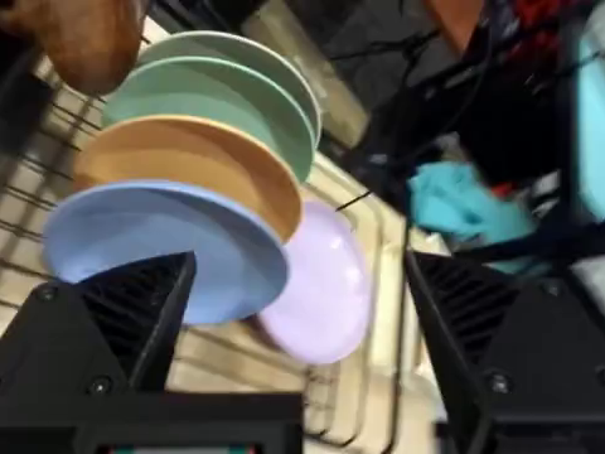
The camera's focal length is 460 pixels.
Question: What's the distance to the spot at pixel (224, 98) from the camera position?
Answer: Approximately 0.365 m

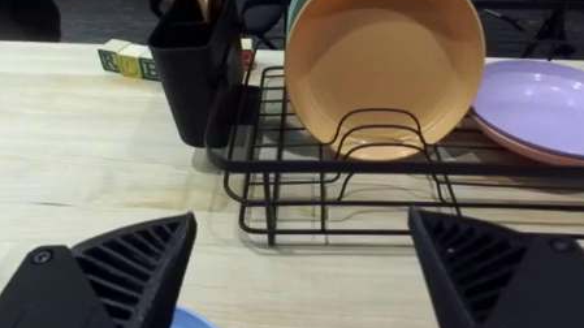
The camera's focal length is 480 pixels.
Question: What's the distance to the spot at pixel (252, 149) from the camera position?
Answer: Approximately 0.464 m

